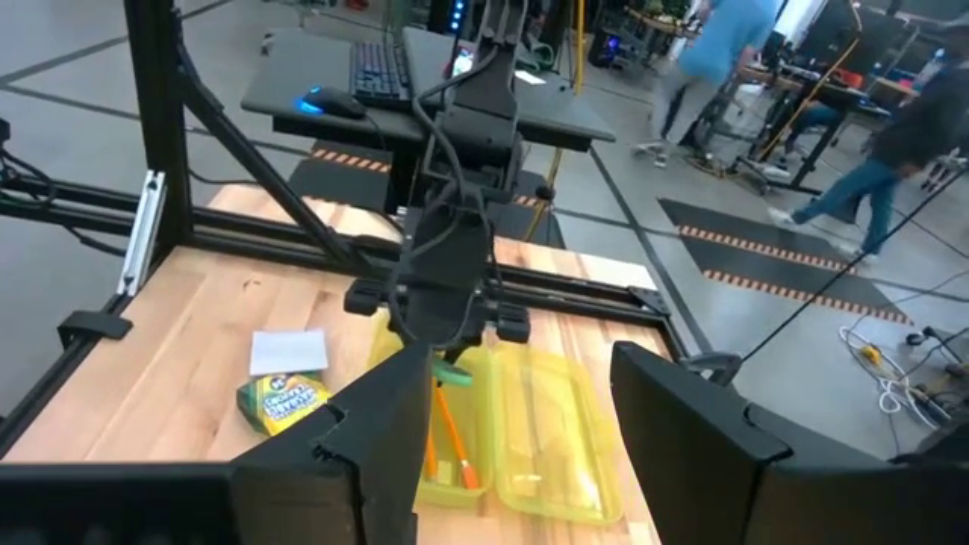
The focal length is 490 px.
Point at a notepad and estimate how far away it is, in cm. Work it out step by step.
Position in the image: (288, 350)
Opposite edges: (252, 353), (326, 350)
Size in the image = √((326 − 252)² + (353 − 350)²) = 74 px
True size ≈ 7.6 cm
Depth = focal length × true size / size in the image = 490 × 7.6 / 74 = 50.3 cm
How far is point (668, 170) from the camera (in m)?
4.110
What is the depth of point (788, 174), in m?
4.431
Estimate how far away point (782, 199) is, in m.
4.276
